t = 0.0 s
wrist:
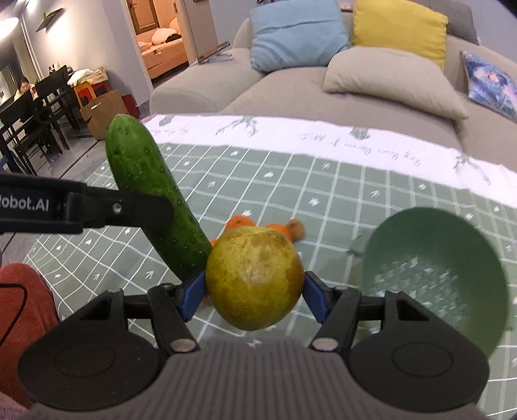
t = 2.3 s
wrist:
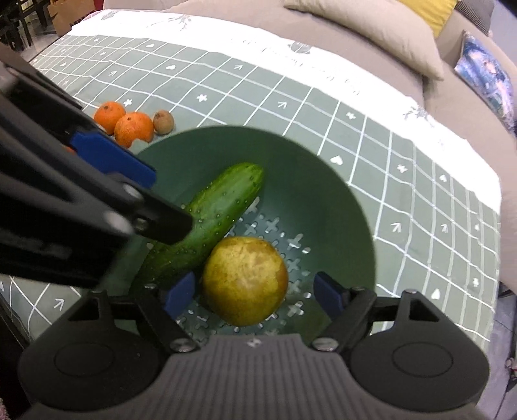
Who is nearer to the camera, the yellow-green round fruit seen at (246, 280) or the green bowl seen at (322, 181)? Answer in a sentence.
It looks like the yellow-green round fruit is nearer.
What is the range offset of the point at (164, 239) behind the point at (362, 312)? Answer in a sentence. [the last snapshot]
Depth difference is 30 mm.
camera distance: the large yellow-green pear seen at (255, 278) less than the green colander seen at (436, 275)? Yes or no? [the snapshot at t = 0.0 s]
Yes.
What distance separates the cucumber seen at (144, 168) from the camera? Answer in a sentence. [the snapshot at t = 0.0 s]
That's 127 mm.
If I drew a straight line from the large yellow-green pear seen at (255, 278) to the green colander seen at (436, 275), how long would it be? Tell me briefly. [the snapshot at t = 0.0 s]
Best guess: 289 mm.
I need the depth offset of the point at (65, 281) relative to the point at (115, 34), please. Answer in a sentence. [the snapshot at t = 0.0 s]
My estimate is -1059 mm.
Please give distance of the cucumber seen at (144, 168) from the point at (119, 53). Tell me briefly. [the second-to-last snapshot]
About 2320 mm apart.
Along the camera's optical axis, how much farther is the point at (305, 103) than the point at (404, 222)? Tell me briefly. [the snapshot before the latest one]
About 376 mm further away.
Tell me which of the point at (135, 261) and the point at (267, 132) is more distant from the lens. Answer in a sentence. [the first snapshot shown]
The point at (267, 132) sits farther back.
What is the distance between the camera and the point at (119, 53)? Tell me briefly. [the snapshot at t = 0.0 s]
About 1532 mm from the camera.
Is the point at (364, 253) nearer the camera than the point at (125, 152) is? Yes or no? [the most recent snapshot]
No.
